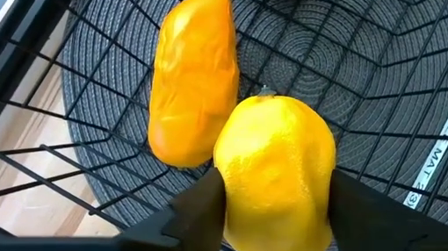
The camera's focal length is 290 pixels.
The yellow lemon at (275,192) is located 17 mm from the end effector's fingertips.
